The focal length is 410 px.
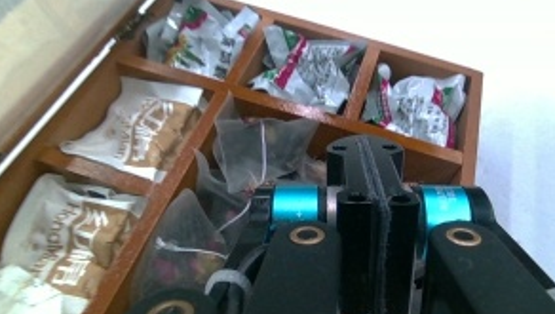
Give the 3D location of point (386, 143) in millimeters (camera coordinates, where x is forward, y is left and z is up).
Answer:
(130, -35, 4)

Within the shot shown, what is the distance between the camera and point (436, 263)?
0.230 ft

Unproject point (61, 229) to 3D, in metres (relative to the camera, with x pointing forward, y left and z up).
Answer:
(0.177, 0.087, -0.029)

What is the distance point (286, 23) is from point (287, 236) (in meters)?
0.188

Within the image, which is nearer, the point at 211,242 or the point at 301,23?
the point at 211,242

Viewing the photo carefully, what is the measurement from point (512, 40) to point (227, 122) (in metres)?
0.256

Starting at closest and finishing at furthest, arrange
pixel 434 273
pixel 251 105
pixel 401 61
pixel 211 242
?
pixel 434 273, pixel 211 242, pixel 251 105, pixel 401 61

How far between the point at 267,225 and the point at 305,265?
0.023m

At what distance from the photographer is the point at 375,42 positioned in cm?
23.2

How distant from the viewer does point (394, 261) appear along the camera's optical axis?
0.284 ft

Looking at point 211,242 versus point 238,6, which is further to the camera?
point 238,6

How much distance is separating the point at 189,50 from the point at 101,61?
0.043m

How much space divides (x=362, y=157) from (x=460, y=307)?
59 millimetres

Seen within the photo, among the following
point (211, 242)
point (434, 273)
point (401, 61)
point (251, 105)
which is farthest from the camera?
point (401, 61)

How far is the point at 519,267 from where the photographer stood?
6.2 centimetres

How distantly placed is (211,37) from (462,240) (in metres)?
0.195

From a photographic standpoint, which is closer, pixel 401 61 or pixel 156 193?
pixel 156 193

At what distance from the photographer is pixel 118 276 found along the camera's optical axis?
0.158 meters

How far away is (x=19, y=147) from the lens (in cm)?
18.7

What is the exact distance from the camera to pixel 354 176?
3.85 inches

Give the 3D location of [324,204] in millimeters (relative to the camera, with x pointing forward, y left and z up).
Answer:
(91, -10, -11)

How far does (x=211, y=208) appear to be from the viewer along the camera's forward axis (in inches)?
7.24

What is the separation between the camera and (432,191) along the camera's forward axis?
3.54 inches
